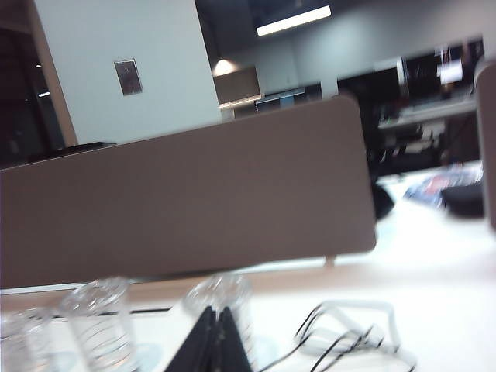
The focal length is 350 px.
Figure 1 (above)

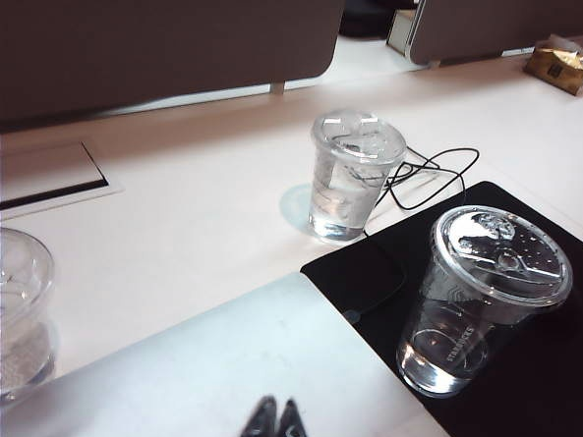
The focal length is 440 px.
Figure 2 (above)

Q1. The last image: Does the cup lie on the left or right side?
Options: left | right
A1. right

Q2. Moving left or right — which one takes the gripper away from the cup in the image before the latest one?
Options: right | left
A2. right

